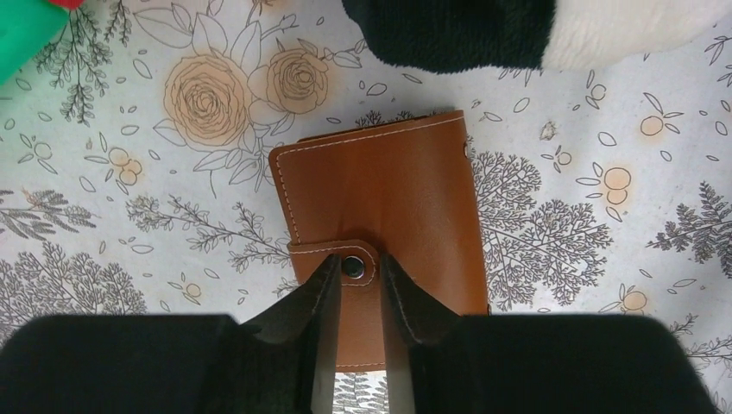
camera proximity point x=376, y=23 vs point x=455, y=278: Point x=376, y=23.
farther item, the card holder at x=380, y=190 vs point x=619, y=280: Point x=619, y=280.
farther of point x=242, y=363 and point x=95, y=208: Point x=95, y=208.
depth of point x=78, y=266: 18.6 centimetres.
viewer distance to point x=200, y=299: 18.6 centimetres.
